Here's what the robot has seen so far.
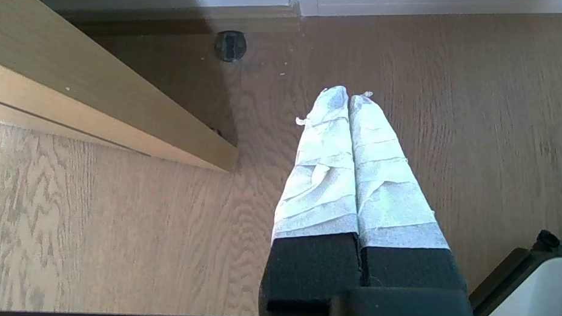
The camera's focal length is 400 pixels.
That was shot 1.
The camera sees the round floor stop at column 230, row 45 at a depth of 761 mm.
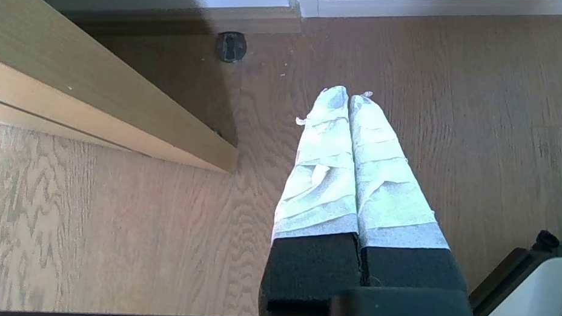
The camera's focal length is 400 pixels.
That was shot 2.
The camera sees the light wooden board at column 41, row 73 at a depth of 232 mm.
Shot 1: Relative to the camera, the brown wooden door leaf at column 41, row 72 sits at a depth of 233 mm.
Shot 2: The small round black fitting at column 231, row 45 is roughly 60 mm across.
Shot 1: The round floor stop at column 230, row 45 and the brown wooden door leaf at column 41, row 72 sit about 540 mm from each other.
